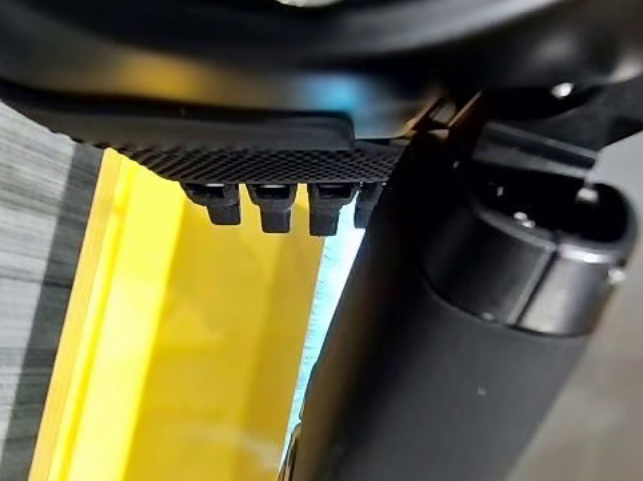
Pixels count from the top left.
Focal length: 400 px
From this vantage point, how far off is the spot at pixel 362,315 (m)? 0.076 m
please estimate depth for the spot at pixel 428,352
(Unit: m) 0.068 m
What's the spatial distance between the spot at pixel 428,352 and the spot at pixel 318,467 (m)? 0.043 m
